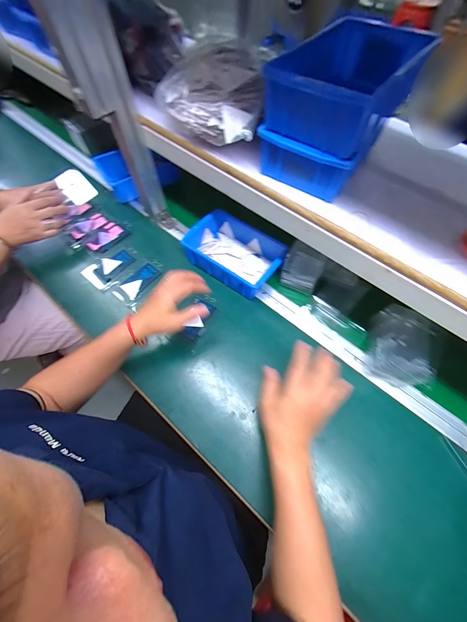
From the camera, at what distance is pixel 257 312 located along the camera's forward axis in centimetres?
53.7

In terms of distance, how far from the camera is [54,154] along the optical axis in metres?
0.838

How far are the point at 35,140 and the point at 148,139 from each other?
2.074ft

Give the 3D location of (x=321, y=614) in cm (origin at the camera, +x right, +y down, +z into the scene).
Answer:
(9.4, 32.5, 26.4)

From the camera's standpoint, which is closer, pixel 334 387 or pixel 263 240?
pixel 334 387

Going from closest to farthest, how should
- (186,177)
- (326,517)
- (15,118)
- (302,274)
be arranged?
(326,517) → (302,274) → (186,177) → (15,118)

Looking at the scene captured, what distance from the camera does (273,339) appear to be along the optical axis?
1.689 feet

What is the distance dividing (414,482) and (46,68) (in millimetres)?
1115

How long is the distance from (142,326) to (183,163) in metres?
0.351

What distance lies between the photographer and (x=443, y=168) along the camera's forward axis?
0.362 m

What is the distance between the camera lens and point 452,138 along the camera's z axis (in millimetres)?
728

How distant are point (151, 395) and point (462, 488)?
0.534 m

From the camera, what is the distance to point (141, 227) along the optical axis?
64.0cm

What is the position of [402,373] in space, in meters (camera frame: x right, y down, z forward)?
(0.302, 0.112, 0.442)

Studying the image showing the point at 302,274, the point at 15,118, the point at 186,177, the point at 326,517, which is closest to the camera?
the point at 326,517

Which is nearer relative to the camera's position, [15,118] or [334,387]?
[334,387]

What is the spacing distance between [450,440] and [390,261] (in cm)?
34.6

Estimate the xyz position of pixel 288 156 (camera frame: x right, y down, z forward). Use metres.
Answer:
(0.072, -0.205, 0.327)

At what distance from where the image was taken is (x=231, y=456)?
1.375 ft

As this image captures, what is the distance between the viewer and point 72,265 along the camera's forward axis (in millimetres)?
633

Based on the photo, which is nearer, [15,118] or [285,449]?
[285,449]

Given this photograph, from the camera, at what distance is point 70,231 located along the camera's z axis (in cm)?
62.4

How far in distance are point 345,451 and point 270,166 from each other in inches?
18.80
